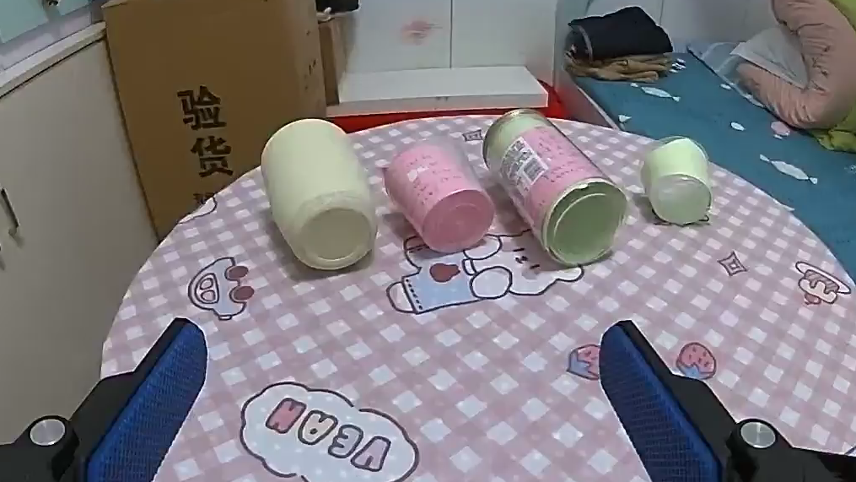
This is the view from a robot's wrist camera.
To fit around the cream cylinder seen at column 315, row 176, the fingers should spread 2.8 in.
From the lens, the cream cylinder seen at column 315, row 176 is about 13.7 in away.
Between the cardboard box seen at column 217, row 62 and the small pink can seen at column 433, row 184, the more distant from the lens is the cardboard box.
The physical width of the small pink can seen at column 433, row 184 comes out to 2.2 in.
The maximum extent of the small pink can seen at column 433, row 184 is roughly 3.4 in.
